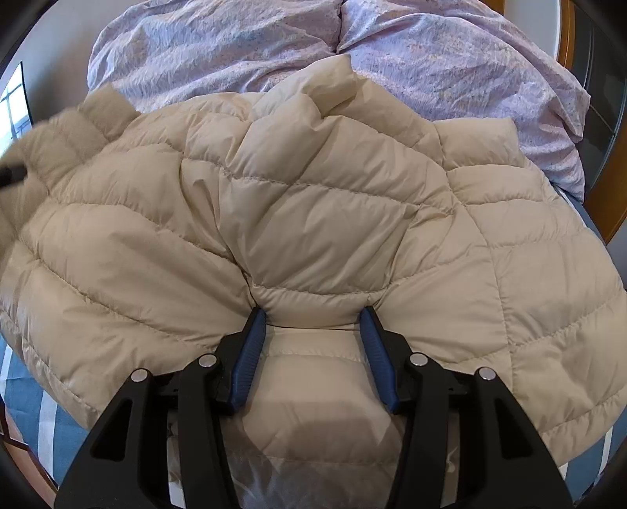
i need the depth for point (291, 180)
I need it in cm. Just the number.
10.2
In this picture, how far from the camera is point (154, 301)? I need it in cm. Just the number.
8.5
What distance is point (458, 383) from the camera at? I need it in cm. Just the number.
6.2
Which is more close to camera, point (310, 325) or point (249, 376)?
point (249, 376)
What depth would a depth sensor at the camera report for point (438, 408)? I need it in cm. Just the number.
5.0
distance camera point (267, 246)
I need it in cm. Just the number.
10.5
